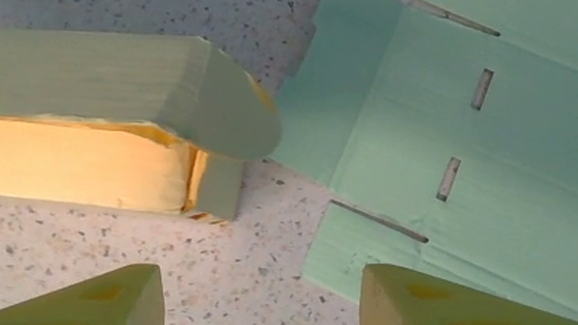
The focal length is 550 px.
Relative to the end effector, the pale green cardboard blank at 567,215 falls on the right.
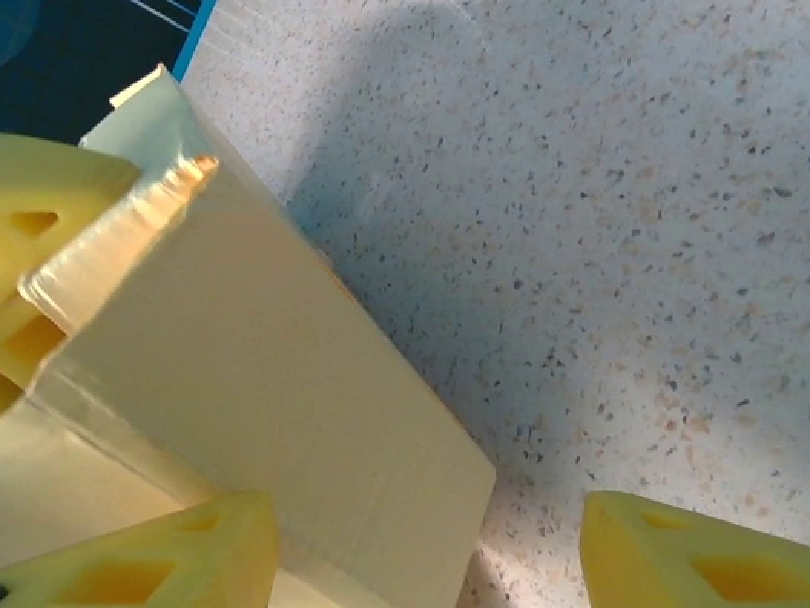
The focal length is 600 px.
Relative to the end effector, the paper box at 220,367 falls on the left.
